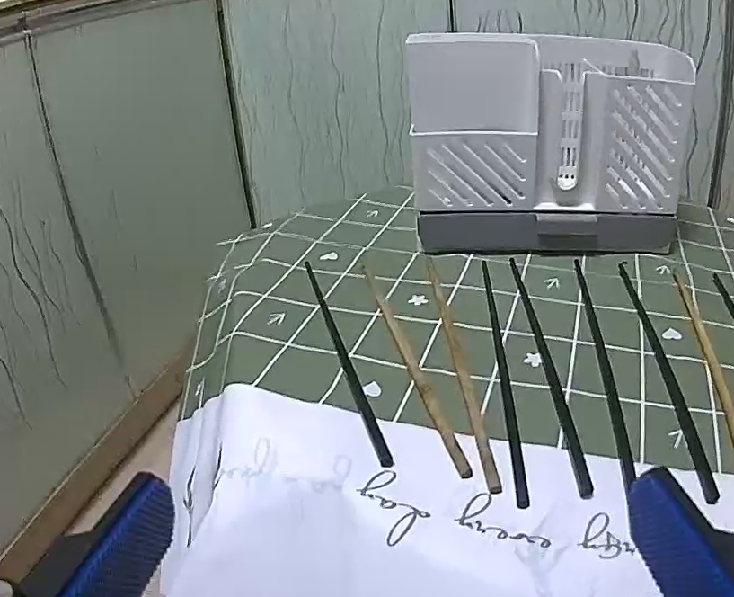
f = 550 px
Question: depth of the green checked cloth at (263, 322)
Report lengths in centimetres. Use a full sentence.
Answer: The depth of the green checked cloth at (263, 322) is 41.4 cm.

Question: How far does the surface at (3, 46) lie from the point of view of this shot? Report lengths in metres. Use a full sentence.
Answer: The distance from the camera to the surface at (3, 46) is 0.557 m.

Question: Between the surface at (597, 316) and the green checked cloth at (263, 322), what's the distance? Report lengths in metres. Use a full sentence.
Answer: A straight line from the surface at (597, 316) to the green checked cloth at (263, 322) would be 0.250 m long.

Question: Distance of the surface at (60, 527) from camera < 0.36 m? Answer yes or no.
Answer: No.

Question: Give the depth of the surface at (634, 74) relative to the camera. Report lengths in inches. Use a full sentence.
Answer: In this image, the depth of the surface at (634, 74) is roughly 17.5 in.

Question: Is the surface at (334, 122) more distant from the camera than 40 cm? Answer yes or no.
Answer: Yes.

